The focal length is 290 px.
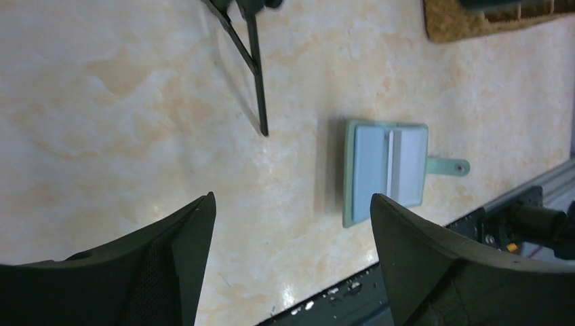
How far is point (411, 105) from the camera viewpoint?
0.353 metres

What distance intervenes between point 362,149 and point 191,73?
0.581 feet

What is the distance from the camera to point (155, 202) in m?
0.225

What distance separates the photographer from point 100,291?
0.198 ft

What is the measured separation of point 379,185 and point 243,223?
15.5cm

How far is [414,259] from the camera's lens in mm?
94

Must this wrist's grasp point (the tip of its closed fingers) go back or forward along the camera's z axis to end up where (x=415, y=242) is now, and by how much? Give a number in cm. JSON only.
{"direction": "back", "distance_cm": 5.6}

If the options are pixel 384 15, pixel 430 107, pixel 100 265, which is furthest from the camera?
pixel 430 107

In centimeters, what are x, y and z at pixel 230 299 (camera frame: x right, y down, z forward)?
(-5.7, 12.4, 26.7)

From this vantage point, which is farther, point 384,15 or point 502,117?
point 502,117

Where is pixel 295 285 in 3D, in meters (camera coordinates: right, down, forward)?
(0.003, 0.126, 0.301)

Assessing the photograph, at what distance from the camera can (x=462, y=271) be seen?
67mm

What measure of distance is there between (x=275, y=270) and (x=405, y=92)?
24.9 cm

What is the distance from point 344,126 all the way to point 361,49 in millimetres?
82

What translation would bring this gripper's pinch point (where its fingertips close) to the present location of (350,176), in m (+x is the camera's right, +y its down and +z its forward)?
(0.059, -0.005, 0.148)

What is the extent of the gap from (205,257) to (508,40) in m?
0.533

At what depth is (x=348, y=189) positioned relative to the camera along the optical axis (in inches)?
11.71

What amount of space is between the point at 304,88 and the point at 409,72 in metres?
0.149

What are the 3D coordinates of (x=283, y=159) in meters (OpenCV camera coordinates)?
(-0.009, -0.003, 0.276)

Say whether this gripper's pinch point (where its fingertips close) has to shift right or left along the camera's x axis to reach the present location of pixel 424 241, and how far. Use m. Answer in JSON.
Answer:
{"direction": "right", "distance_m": 0.039}

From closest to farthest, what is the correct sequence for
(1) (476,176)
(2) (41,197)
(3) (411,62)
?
(2) (41,197), (3) (411,62), (1) (476,176)

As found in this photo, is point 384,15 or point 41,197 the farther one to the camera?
point 384,15

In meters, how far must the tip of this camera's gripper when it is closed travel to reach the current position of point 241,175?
0.117

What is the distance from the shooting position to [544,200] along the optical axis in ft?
1.865

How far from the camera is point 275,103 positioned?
265mm

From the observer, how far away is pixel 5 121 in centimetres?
17.7

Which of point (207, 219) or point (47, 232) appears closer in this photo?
point (207, 219)
